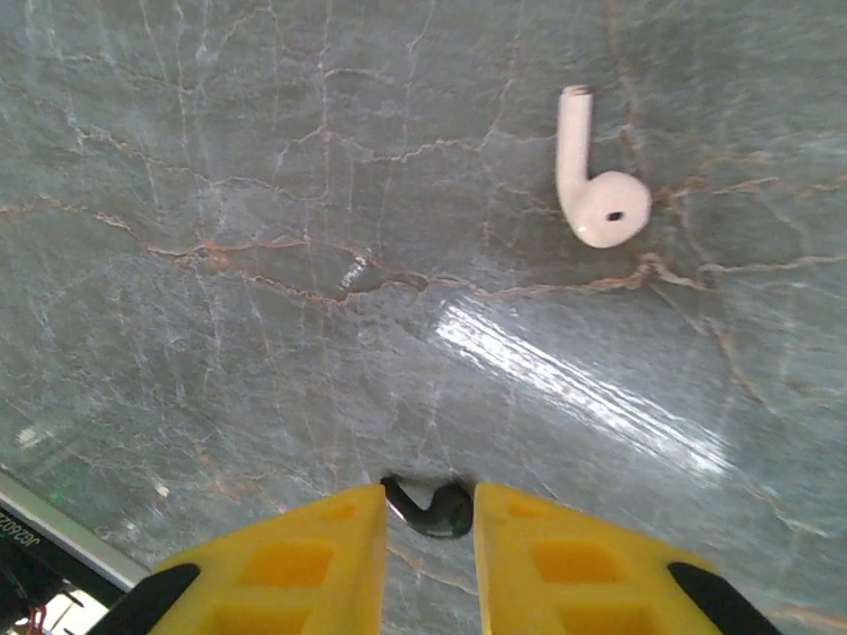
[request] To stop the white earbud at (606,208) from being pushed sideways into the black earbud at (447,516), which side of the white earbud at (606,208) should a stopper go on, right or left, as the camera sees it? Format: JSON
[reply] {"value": "left"}
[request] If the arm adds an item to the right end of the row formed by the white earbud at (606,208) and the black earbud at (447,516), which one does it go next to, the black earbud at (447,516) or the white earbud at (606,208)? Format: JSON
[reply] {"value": "the white earbud"}
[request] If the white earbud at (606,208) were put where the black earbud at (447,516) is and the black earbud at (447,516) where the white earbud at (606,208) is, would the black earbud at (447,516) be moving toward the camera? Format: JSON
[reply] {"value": "yes"}
